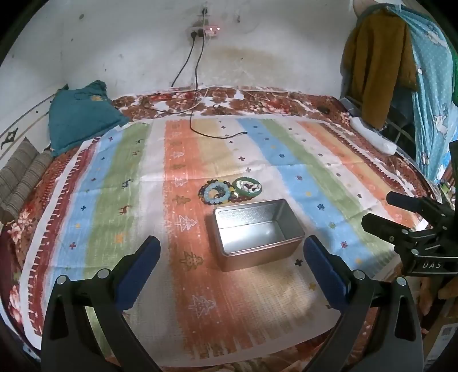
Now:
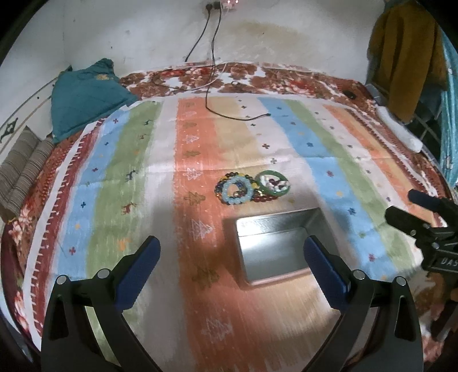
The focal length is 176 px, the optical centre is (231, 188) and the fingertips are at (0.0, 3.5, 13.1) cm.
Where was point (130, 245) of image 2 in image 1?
[126, 238]
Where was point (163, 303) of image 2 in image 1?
[155, 283]
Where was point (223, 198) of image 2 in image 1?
[205, 199]
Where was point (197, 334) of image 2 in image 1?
[184, 310]
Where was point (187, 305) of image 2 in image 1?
[176, 284]
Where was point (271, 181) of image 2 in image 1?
[246, 185]
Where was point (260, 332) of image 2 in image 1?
[241, 307]
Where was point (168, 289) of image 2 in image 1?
[159, 270]
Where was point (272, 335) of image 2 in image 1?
[254, 311]
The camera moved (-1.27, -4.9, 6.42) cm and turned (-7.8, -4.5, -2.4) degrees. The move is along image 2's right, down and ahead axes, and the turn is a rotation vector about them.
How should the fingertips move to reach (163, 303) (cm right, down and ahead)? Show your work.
In image 1: (155, 283)
Lens distortion: too large to triangulate
Depth ≈ 19.9 cm
Right of the camera ≈ -9.7 cm
Down from the camera ≈ 16.3 cm
From the fingertips = (right, down, depth) - fingertips = (-9.7, 16.3, 19.9) - (0.0, 3.5, 13.1) = (-9.7, 12.8, 6.8) cm
Between the fingers? no
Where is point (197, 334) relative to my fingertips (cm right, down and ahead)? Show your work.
In image 1: (184, 310)
Lens distortion: too large to triangulate
Depth ≈ 17.4 cm
Right of the camera ≈ -4.7 cm
Down from the camera ≈ 19.8 cm
From the fingertips = (right, down, depth) - fingertips = (-4.7, 19.8, 17.4) - (0.0, 3.5, 13.1) = (-4.7, 16.3, 4.3) cm
Between the fingers? no
